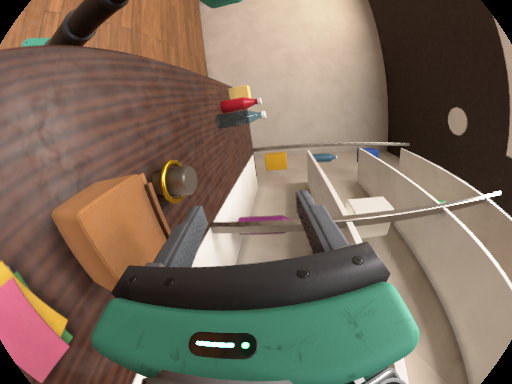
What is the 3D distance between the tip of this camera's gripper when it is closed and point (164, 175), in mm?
251

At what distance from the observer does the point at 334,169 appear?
85.42 inches

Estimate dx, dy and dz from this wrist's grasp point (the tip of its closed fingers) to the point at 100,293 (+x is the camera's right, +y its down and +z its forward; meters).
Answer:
(-0.244, 0.148, 0.022)

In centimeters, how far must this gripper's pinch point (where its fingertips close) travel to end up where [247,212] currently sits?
107.1

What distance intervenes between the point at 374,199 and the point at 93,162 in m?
1.02

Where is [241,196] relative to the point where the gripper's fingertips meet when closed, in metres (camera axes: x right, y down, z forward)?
(-0.083, 0.013, 0.935)

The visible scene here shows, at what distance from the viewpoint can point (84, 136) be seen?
175 mm

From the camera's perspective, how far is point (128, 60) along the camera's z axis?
232 millimetres

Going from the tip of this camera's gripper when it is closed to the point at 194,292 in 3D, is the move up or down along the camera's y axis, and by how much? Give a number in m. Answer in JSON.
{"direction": "down", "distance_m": 0.021}

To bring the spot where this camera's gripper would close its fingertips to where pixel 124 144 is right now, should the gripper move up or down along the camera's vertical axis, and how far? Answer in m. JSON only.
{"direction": "up", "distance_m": 0.104}

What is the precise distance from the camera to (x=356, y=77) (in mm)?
2262

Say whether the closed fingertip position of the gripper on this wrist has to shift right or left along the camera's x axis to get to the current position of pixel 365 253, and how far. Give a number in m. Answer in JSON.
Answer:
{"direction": "right", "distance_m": 0.046}

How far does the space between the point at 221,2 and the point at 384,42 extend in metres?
3.44

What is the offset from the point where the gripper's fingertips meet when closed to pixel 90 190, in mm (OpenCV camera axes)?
(-204, -16, 5)

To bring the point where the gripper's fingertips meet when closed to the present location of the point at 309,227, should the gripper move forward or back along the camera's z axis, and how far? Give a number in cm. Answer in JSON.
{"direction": "back", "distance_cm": 4.7}

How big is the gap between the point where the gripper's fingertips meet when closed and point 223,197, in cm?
65.8

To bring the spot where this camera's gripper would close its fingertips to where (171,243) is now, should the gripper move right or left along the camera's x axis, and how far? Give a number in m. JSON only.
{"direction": "left", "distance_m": 0.048}

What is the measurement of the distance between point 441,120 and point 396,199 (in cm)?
167.5

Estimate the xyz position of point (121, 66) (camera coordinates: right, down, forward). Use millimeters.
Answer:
(-268, -250, 219)

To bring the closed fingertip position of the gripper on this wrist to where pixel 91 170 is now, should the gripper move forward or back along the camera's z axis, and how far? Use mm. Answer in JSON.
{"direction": "forward", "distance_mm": 42}
